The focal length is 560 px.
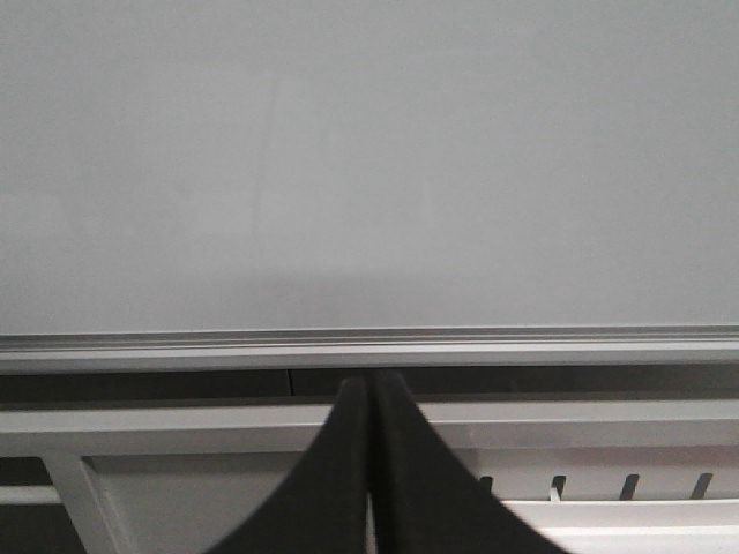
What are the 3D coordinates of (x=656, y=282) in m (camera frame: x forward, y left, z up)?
(0.272, -0.135, -0.008)

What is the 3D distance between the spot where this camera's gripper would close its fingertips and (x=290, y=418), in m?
0.197

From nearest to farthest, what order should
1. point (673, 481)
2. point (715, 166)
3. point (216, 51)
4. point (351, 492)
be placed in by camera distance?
point (351, 492), point (216, 51), point (715, 166), point (673, 481)

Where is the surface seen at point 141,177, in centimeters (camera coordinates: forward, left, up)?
(23.4, 9.6, 3.6)

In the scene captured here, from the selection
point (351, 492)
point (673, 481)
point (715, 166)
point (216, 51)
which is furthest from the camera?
point (673, 481)

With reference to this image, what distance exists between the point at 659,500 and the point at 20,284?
0.351 meters

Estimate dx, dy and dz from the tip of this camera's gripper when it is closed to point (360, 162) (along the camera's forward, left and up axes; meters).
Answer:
(0.119, 0.006, 0.075)

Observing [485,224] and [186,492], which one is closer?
[485,224]

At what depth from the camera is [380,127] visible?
0.229 metres

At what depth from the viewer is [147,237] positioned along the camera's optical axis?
0.247 metres

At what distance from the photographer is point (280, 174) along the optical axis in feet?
0.778

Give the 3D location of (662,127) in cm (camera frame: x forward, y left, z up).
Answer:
(23.6, -11.9, 5.7)

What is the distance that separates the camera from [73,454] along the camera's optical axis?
303mm

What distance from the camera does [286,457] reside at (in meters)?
0.324

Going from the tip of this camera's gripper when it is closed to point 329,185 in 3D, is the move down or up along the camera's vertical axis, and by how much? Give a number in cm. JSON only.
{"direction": "up", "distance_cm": 6.6}

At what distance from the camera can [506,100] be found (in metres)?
0.227

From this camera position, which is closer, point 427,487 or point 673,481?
point 427,487

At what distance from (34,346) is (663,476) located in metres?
0.343

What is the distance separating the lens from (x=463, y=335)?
28.7cm

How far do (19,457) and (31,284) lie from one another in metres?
0.109

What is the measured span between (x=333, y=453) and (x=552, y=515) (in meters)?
0.273

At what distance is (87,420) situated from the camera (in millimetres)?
288

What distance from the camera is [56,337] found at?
0.267 m

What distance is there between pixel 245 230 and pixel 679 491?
0.950ft

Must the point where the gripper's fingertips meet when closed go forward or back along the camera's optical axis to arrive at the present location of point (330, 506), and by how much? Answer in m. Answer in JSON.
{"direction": "back", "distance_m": 0.047}

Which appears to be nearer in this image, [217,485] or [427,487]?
[427,487]

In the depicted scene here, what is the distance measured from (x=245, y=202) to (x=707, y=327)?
23.7cm
